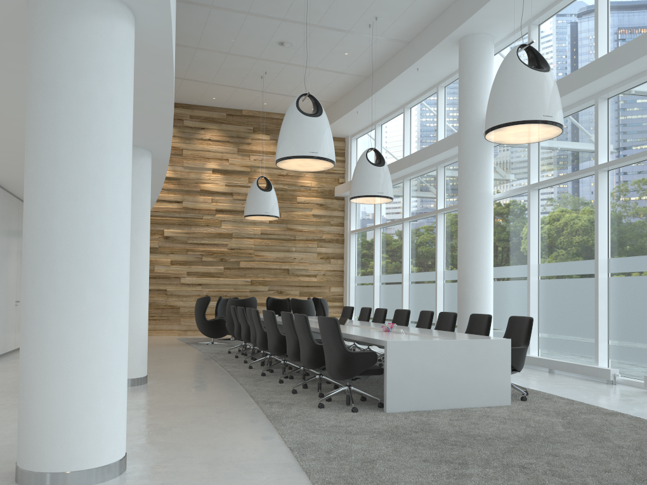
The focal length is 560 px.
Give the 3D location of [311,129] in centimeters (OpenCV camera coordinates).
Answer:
(-17, -156, 795)

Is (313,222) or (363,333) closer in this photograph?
(363,333)

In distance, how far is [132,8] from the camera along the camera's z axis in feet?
12.8

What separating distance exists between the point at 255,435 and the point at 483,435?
194cm

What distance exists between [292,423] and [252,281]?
11.7 meters

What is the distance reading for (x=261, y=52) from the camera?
43.1 ft

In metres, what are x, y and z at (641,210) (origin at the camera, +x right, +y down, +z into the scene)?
(4.43, -0.44, 7.88)

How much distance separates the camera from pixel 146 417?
17.4ft

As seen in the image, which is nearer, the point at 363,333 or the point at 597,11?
the point at 363,333

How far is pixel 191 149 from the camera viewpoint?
1650 centimetres

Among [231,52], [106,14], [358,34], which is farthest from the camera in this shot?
[231,52]

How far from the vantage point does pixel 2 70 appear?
4.96m

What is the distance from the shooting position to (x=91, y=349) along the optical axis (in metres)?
3.45

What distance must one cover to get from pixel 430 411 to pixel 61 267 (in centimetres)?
386

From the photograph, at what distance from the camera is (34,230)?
3.48 m

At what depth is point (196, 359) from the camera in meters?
10.2

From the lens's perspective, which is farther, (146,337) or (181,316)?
(181,316)

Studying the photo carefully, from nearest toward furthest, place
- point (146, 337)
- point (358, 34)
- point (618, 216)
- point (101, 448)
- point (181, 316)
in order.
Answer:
point (101, 448) < point (146, 337) < point (618, 216) < point (358, 34) < point (181, 316)

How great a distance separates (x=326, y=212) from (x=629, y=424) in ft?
42.2

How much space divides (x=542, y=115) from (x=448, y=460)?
3.99m

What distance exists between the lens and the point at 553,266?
9.54 meters

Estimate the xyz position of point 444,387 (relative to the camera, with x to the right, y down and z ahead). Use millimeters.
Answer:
(1269, 1524, 5816)

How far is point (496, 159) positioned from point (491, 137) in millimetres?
4797
